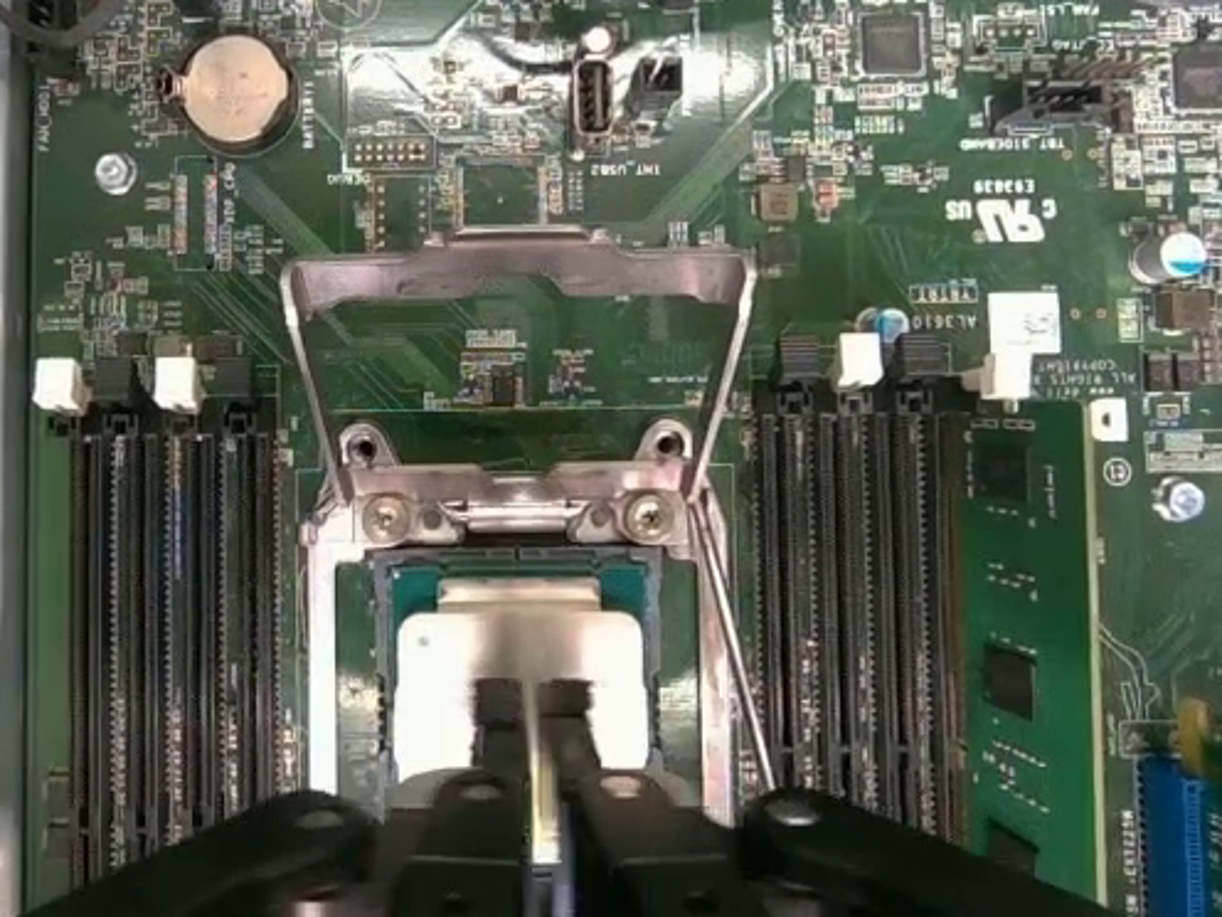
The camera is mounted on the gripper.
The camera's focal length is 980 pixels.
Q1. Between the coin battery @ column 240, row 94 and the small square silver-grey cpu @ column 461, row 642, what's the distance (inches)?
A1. 4.1 inches

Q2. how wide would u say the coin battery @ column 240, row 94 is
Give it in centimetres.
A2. 2.3 centimetres

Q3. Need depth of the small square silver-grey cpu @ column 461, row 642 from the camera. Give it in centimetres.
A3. 16.9 centimetres

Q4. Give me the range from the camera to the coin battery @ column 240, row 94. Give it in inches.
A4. 7.0 inches

